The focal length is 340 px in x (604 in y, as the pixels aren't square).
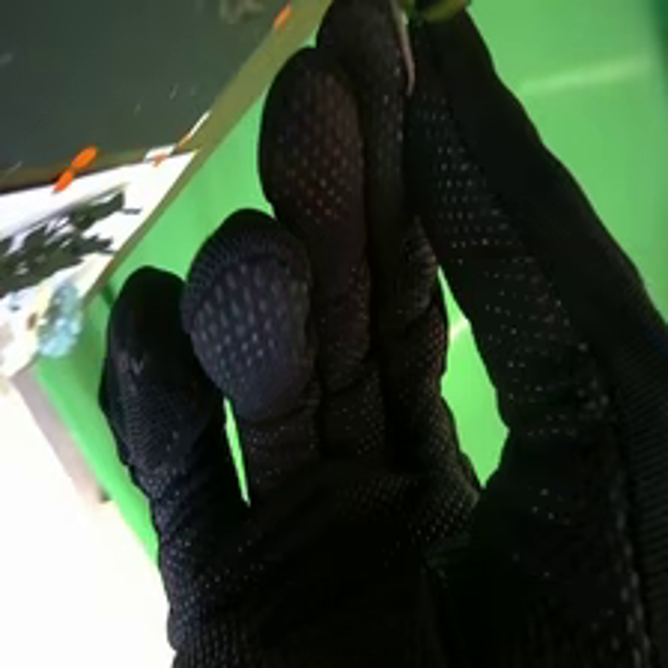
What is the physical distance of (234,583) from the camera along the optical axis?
0.080 metres

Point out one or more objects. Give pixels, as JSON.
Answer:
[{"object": "thin stem", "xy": [404, 49]}]

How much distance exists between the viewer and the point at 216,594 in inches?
3.18
